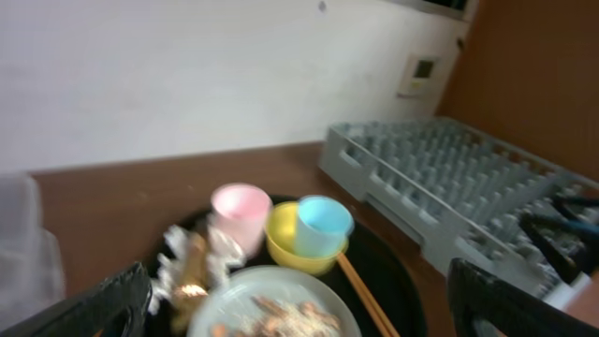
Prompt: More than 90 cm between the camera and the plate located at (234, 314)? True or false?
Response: false

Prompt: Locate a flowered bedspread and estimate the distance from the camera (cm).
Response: flowered bedspread not visible

